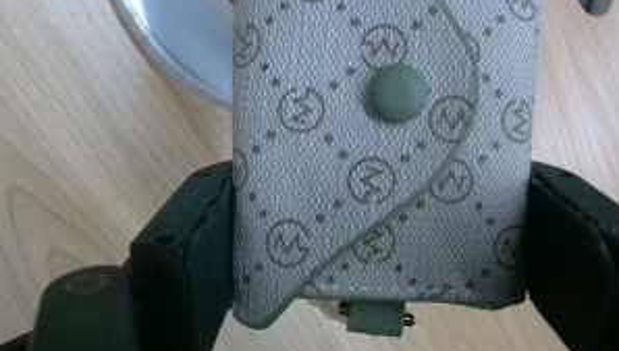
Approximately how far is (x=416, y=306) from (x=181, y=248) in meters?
0.216

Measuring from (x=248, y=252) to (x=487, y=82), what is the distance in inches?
2.12

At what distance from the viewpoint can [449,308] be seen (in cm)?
26.8

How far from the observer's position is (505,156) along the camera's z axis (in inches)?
3.16

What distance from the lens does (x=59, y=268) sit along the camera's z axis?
0.610 ft

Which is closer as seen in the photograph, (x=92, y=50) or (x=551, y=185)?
(x=551, y=185)

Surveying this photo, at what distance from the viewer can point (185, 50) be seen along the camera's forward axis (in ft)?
0.619

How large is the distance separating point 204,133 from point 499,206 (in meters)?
0.151

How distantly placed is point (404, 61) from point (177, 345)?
0.060 m

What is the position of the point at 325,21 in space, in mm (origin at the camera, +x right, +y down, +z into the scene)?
(3, -27, 80)

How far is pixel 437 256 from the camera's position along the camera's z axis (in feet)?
0.272

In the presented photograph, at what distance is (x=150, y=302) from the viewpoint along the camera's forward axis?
0.069 meters

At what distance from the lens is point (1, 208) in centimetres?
17.7

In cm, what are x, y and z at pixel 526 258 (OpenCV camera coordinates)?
(4.2, 1.6, 8.5)

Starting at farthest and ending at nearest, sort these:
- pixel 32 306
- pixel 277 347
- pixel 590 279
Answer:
pixel 277 347, pixel 32 306, pixel 590 279

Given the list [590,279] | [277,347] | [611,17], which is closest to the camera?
[590,279]

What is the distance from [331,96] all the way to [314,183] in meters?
0.016

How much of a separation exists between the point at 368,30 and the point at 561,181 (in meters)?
0.045

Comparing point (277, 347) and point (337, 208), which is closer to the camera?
point (337, 208)

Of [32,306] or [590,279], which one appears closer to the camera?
[590,279]

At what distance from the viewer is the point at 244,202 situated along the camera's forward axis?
8.5cm

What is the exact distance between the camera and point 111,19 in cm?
18.9

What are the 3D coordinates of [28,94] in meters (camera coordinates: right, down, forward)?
(-0.108, -0.031, 0.179)
